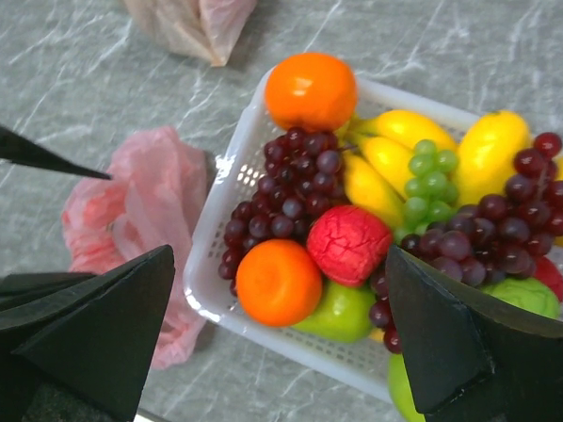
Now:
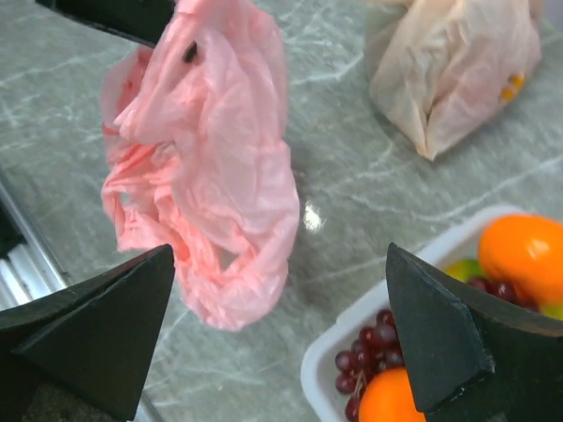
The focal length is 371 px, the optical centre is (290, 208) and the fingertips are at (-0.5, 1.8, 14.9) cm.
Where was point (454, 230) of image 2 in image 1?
[248, 108]
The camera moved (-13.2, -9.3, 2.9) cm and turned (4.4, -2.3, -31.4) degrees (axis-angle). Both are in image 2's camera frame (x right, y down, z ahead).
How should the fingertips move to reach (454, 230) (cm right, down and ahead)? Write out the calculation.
In image 1: (248, 108)
Lens distortion: small
With the camera's turn undone = (248, 108) rotated by (-4.4, 2.3, 31.4) degrees = (312, 134)
Parallax in x = 312 − 454 = -142 px
Pixels from centre = 312 − 290 = 22 px
Depth = (focal length × move right − pixels from centre × move ahead) / parallax = (371 × (-13.2) − 22 × 2.9) / (-142) = (-4897.2 − 63.8) / (-142) = -4961 / (-142) = 34.9 cm
Right of the camera = (x − centre x) × depth / focal length = (454 − 290) × 34.9 / 371 = 15.4 cm
Down from the camera = (y − centre y) × depth / focal length = (230 − 208) × 34.9 / 371 = 2.1 cm
From the fingertips = (right, down, depth) − fingertips = (15.4, 2.1, 34.9) − (-0.5, 1.8, 14.9) = (15.9, 0.3, 20.0) cm
Between the fingers? no
